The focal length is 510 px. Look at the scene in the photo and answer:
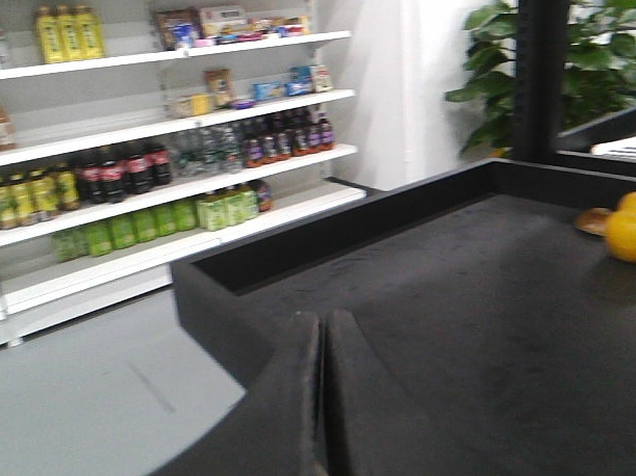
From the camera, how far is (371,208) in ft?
2.95

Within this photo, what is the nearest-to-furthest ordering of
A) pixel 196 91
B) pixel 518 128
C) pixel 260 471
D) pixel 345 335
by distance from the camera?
pixel 260 471 < pixel 345 335 < pixel 518 128 < pixel 196 91

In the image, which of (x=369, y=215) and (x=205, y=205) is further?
(x=205, y=205)

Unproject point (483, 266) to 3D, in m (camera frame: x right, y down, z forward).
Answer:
(0.255, 0.044, 0.797)

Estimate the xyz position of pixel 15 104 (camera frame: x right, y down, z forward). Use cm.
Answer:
(-133.1, -59.0, 227.4)

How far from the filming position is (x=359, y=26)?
282.3 centimetres

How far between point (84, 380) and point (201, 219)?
39.35 inches

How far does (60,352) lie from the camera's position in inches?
82.89

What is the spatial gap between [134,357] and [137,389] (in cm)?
19.9

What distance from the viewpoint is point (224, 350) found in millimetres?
686

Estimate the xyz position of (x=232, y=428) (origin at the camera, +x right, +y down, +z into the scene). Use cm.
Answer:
(-1.3, 2.9, 7.9)

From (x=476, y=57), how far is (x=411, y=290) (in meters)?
2.20

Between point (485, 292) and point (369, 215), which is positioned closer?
point (485, 292)

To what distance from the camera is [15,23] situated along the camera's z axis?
86.52 inches

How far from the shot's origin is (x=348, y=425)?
0.08m

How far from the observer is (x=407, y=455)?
0.234 feet

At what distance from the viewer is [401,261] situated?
84.0 centimetres

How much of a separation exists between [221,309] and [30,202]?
73.53 inches

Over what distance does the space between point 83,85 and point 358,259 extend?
6.842 ft

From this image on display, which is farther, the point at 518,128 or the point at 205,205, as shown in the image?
the point at 205,205

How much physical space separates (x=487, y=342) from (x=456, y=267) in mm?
205

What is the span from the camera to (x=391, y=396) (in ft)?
0.29

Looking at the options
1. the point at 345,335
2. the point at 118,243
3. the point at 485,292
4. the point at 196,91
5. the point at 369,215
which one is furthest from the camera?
the point at 196,91
